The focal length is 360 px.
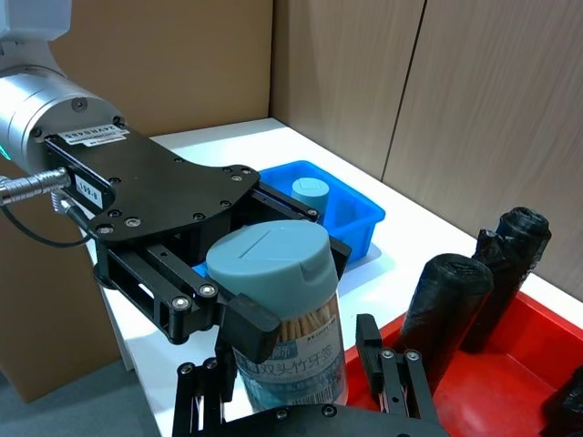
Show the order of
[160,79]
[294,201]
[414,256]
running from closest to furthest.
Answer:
1. [294,201]
2. [414,256]
3. [160,79]

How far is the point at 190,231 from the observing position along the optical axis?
0.147 meters

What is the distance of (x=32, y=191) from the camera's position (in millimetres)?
155

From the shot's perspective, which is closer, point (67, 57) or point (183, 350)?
point (183, 350)

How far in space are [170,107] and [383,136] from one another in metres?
0.443

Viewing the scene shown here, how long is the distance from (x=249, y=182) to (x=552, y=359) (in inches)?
13.92

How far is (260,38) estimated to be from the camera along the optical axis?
79.1 cm

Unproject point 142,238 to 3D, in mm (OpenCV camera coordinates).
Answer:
(-54, 7, 131)

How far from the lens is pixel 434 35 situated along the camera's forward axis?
0.520 meters

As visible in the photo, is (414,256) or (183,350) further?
(414,256)

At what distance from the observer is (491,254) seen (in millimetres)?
318

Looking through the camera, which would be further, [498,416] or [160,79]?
[160,79]

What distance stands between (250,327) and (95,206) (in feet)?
0.331

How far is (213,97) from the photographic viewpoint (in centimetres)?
79.8

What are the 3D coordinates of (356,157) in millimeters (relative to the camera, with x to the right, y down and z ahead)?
(133, -122, 716)

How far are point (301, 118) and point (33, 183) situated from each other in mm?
714

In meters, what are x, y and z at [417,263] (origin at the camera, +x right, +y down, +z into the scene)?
(0.177, 0.062, 0.495)

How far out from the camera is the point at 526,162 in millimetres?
468

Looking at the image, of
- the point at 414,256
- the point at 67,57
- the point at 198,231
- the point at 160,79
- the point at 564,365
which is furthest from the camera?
the point at 160,79

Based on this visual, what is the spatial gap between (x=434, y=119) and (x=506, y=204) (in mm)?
166

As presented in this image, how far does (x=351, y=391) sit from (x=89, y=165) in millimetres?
277

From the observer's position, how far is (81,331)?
0.891m

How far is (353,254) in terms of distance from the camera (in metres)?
0.473
